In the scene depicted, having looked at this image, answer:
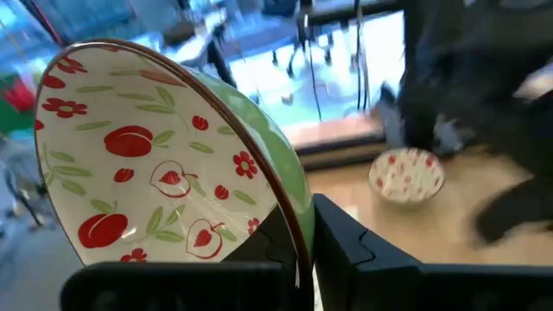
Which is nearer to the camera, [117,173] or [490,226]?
[117,173]

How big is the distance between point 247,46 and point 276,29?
0.342 m

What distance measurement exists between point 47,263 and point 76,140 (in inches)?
94.19

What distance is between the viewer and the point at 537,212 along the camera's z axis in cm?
21.9

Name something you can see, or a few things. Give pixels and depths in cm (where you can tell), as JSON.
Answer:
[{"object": "mini bowl", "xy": [164, 173], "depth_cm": 14.7}, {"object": "green outer wall", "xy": [295, 176]}]

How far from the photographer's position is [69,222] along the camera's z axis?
0.135 meters

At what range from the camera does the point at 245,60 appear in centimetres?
295.2

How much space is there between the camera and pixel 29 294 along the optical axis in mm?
1730

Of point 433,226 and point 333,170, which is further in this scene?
point 333,170

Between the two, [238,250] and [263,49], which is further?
[263,49]

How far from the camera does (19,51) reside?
2.936 m

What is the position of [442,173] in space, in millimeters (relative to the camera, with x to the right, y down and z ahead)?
(268, 24, 454)

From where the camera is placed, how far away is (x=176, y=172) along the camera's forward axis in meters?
0.147

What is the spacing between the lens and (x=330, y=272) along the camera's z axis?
0.073m

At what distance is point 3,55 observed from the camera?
2.944 meters

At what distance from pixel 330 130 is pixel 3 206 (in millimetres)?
3291

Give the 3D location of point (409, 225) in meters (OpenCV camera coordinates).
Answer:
(0.220, 0.112, 0.467)

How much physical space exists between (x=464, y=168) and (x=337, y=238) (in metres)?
0.549
